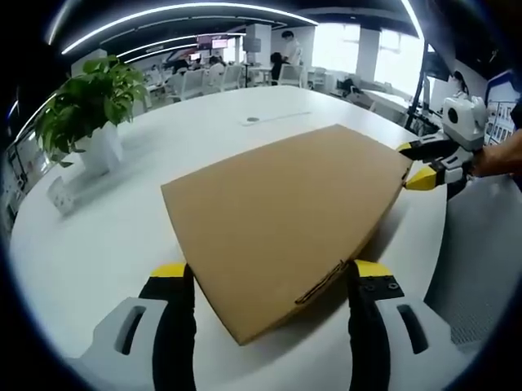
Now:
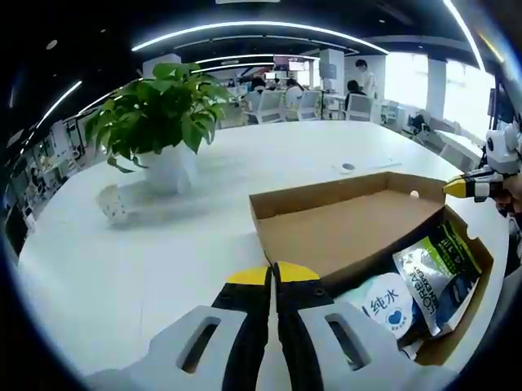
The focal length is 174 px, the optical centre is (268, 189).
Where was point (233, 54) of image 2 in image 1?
[157, 41]
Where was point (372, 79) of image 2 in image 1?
[298, 49]
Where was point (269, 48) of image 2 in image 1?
[194, 29]
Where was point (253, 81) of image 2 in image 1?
[176, 63]
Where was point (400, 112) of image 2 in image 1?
[327, 78]
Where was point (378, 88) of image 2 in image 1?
[305, 57]
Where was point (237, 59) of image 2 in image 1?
[161, 44]
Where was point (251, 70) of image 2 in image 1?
[176, 54]
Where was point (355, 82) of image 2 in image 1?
[278, 54]
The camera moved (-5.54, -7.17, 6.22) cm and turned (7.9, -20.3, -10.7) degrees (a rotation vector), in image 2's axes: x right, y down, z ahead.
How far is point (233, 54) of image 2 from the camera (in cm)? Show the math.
Match in image 1: (157, 41)
Lens distortion: too large to triangulate
Depth by eye ~ 466.8 cm
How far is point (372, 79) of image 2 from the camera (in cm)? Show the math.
Match in image 1: (298, 49)
Lens distortion: too large to triangulate
Depth by eye ~ 237.3 cm
